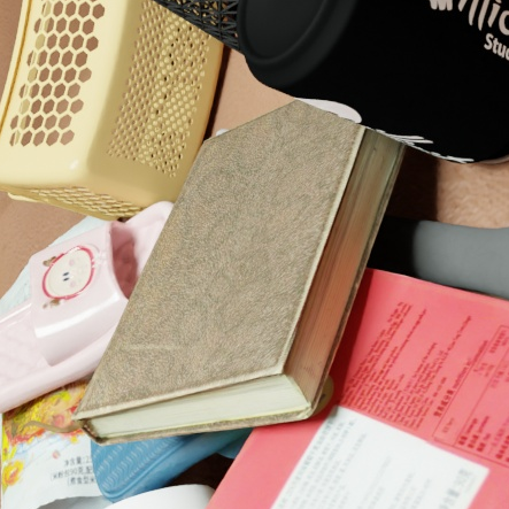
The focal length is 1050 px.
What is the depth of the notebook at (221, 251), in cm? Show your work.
Endpoints: (299, 100), (138, 439)
True span ≈ 19.8 cm
Apparent span = √((299 - 138)² + (439 - 100)²) = 375 px
Depth = focal length · true span / apparent span = 1050 · 19.8 / 375 = 55.4 cm
